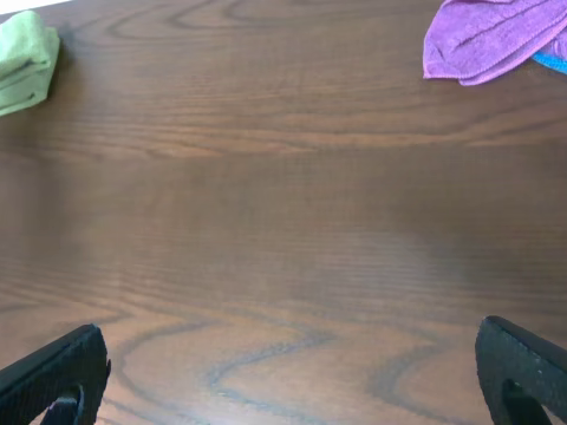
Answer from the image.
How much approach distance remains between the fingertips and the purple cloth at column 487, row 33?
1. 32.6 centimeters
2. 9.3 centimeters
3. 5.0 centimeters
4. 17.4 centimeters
1. 32.6 centimeters

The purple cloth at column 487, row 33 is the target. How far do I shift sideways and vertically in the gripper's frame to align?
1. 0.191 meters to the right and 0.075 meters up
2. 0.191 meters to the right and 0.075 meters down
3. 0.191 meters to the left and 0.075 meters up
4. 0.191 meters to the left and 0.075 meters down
1. 0.191 meters to the right and 0.075 meters up

